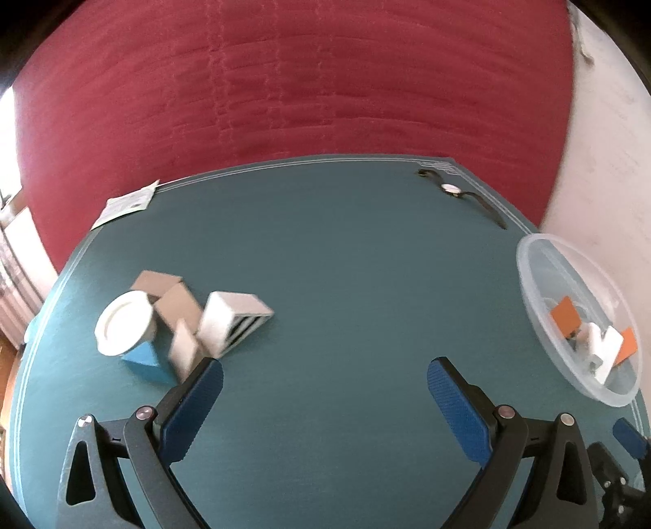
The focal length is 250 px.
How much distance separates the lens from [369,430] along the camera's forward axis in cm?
13.1

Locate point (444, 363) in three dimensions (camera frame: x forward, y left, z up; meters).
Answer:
(0.099, -0.051, -0.034)

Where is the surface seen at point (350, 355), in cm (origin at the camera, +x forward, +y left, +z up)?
(16.7, -1.5, -4.7)

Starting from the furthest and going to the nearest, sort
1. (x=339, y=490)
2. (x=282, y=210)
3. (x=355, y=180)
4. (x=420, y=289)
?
(x=355, y=180) → (x=282, y=210) → (x=420, y=289) → (x=339, y=490)

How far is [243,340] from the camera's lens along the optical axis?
0.175 meters

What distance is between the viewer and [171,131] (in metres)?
0.349

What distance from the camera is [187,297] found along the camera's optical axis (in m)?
0.177

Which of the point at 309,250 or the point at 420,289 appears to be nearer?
the point at 420,289

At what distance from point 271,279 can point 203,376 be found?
134 mm

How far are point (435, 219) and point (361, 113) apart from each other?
286 millimetres

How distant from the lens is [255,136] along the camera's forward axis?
0.403m

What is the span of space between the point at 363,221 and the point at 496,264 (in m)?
0.161

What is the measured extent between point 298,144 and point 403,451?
496mm

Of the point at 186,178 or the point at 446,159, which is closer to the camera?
the point at 186,178

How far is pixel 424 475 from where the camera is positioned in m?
0.109

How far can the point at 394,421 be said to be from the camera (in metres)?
0.134

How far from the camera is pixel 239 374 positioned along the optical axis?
6.15 inches
